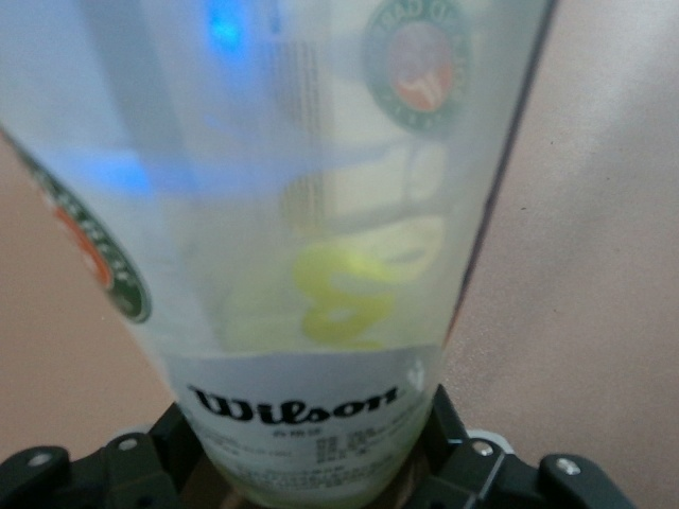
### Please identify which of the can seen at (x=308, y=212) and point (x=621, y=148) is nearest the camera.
The can seen at (x=308, y=212) is the nearer one.

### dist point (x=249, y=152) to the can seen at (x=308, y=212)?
That's roughly 0.8 inches.

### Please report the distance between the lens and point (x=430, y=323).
4.3 inches or so.

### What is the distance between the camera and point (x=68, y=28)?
Depth: 3.9 inches.

